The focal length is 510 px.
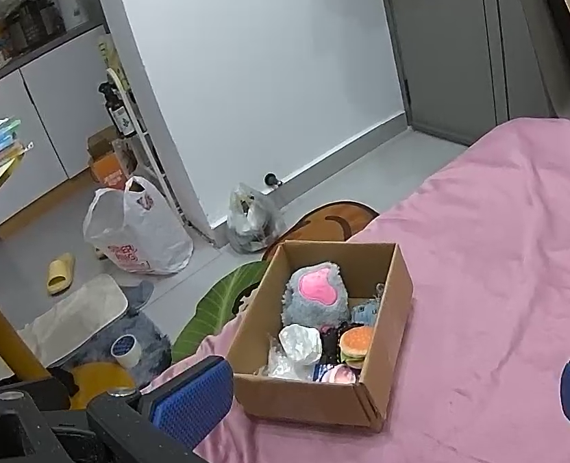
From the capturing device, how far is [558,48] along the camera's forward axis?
0.875m

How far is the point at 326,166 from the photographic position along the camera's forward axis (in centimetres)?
183.7

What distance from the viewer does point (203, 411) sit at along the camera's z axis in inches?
4.47

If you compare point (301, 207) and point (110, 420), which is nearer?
point (110, 420)

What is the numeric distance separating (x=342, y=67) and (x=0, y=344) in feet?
4.575

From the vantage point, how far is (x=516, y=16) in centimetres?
129.3

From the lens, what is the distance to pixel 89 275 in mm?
1818

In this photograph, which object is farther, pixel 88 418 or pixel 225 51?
pixel 225 51

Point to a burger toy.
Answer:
(357, 345)

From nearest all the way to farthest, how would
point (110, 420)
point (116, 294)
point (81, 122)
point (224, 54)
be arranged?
point (110, 420) → point (224, 54) → point (116, 294) → point (81, 122)

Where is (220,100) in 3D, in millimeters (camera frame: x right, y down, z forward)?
(-210, -401, 1546)

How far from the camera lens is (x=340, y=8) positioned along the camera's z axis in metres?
1.637

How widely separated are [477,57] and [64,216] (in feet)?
6.438

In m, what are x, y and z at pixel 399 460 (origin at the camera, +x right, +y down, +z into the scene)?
(0.102, 0.222, 0.450)

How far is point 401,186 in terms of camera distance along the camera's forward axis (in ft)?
5.515

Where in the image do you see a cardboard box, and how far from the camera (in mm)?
(313, 403), 475 mm

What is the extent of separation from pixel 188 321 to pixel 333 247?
937 mm

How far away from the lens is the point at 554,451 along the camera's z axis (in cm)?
38.7

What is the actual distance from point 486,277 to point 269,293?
10.54 inches
